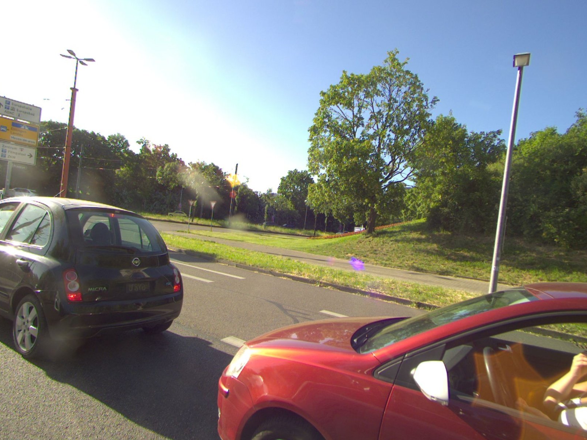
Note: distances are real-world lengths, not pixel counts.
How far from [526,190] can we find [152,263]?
68.2 feet

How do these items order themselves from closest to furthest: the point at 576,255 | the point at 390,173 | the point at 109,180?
the point at 576,255
the point at 390,173
the point at 109,180

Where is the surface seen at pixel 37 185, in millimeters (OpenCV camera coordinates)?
(-45821, -5914, 63190)

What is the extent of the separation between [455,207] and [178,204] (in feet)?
209

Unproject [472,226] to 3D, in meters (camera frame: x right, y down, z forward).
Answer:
(9.85, 0.33, 20.34)

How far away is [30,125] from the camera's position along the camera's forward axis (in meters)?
20.2

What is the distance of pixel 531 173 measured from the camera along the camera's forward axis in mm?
19590

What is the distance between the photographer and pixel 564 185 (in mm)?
18576

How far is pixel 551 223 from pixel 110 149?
72725 mm

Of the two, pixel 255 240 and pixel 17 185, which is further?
pixel 17 185

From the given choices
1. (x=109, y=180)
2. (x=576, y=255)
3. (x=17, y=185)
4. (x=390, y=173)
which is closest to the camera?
(x=576, y=255)

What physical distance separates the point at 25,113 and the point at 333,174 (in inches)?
713

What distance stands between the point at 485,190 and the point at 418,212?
1217 inches

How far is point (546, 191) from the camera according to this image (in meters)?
19.7

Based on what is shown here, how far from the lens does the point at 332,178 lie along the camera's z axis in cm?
2067

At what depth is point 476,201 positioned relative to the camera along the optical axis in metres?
21.0

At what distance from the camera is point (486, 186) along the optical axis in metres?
20.4

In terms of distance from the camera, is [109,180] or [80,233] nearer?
[80,233]

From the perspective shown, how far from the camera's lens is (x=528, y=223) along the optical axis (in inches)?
730

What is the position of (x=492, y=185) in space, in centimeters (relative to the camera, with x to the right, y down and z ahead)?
(1093, -181, 2043)

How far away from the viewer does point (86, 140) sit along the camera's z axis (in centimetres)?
6247

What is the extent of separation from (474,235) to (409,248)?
3.60 metres

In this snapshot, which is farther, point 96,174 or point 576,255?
point 96,174
